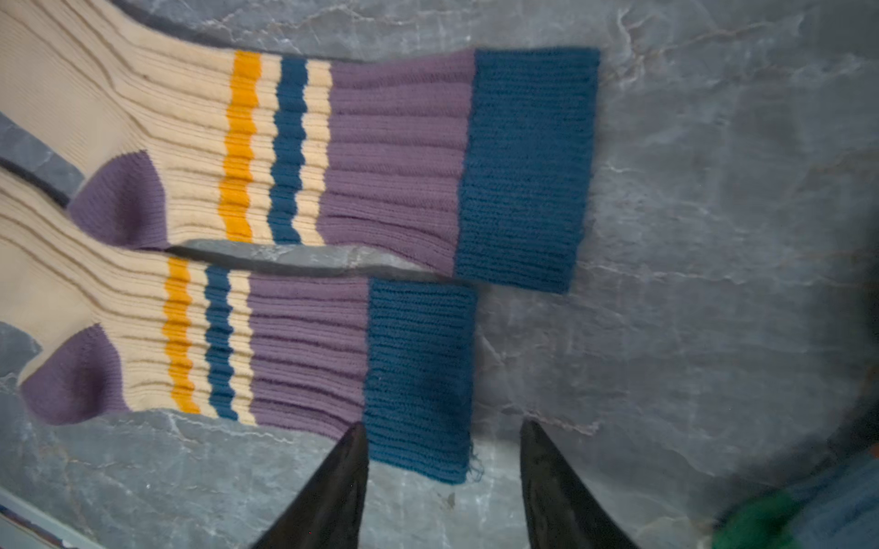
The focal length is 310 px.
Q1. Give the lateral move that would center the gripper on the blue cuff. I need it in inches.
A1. 0.4 in to the left

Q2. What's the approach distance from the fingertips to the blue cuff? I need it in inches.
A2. 1.0 in

